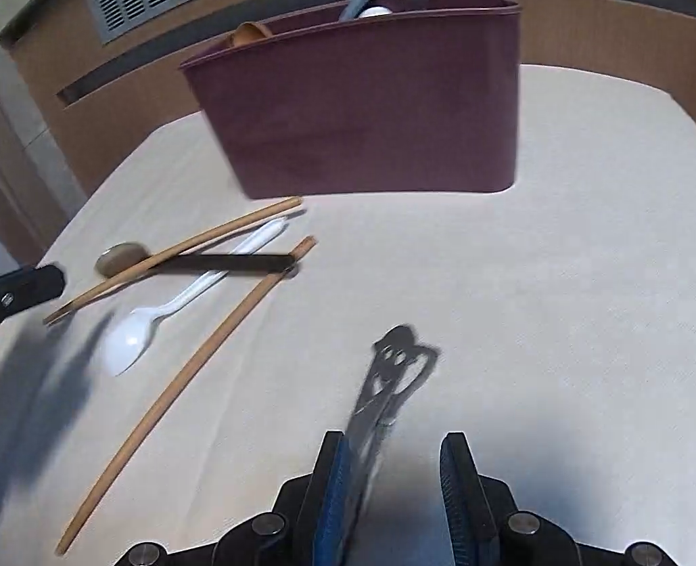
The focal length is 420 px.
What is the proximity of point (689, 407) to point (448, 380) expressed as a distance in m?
0.097

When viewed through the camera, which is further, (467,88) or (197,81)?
(197,81)

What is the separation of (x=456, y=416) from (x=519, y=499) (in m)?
0.038

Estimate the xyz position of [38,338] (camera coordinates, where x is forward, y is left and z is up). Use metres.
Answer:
(0.244, 0.232, -0.031)

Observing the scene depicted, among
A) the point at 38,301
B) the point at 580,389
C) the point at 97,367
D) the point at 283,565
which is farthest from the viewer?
the point at 97,367

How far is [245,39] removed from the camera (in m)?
0.246

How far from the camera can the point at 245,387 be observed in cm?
16.8

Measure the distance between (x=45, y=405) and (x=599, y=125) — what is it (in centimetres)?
41.8

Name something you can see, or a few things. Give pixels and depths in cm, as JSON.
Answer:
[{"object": "metal utensil", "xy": [390, 380], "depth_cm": 15.4}]

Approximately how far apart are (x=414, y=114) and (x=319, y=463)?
17.0 cm

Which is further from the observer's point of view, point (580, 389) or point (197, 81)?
point (197, 81)

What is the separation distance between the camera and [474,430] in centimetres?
13.1

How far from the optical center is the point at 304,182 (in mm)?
251

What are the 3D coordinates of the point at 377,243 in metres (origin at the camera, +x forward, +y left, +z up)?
(0.210, -0.014, 0.020)

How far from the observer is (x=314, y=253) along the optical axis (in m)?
0.216

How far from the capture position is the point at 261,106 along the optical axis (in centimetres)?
21.6

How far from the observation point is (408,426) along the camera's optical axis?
13.9 cm

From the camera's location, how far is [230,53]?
0.634ft
